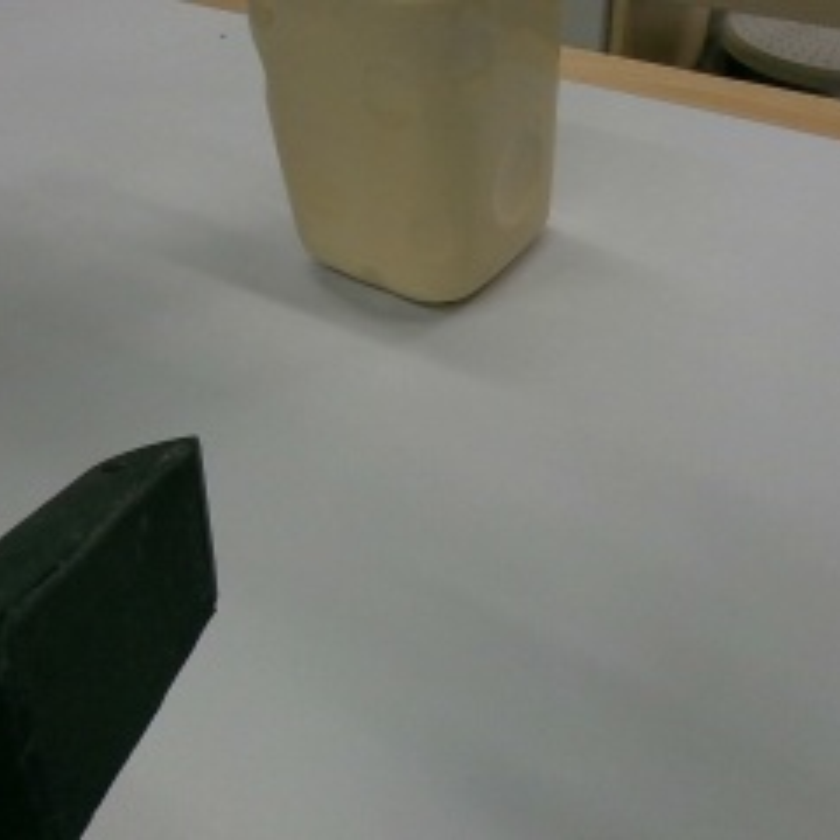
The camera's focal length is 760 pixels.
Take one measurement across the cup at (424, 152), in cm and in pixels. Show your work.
Real size ≈ 9.6 cm
Endpoints: (278, 152), (551, 152)
Size in the image = 551 − 278 = 273 px
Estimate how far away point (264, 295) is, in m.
0.289
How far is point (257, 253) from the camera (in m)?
0.309
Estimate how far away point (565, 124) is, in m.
0.383
